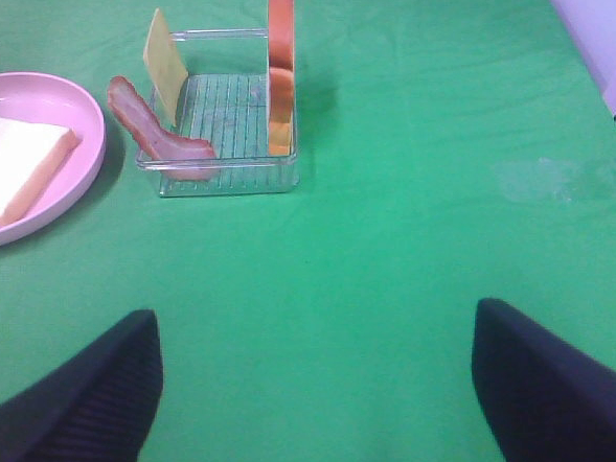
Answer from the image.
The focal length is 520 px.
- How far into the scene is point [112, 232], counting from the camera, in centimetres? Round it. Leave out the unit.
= 43
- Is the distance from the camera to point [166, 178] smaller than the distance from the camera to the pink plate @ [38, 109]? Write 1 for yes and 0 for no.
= 1
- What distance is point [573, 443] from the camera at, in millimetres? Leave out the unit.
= 82
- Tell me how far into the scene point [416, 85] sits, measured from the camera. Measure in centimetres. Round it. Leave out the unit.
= 54
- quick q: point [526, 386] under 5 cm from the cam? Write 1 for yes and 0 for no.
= 0
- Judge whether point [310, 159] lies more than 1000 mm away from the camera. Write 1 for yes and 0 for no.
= 0
